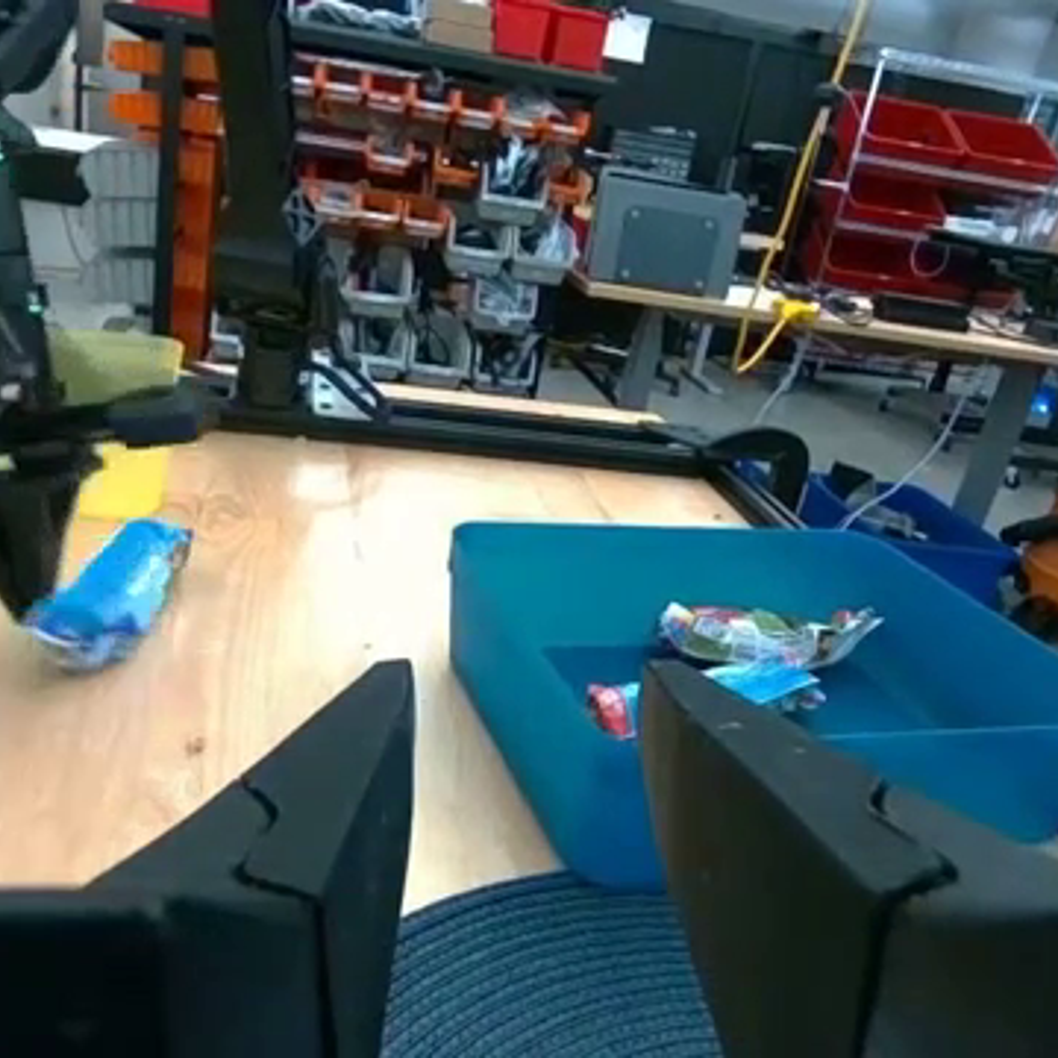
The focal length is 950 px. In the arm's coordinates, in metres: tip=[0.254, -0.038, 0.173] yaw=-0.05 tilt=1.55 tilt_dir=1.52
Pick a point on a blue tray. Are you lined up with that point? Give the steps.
Blue tray: pixel (965, 709)
Spot straight below the gripper: below the picture
Error right in the picture ≈ 0.270 m
Error up in the picture ≈ 0.305 m
Picture right, in the arm's axes = (cos(yaw), sin(yaw)) = (cos(-0.05), sin(-0.05)) = (0.999, -0.050)
Picture up, in the arm's axes = (-sin(yaw), cos(yaw)) = (0.050, 0.999)
Move = error right × picture right + error up × picture up = 0.270 × (0.999, -0.050) + 0.305 × (0.050, 0.999) = (0.285, 0.291) m
Target = tip + move = (0.254, -0.038) + (0.285, 0.291) = (0.539, 0.253) m
Length of the move = √(0.285² + 0.291²) = 0.407 m
Lined up (within 0.02 m)? 0.407 ≥ 0.02, so no
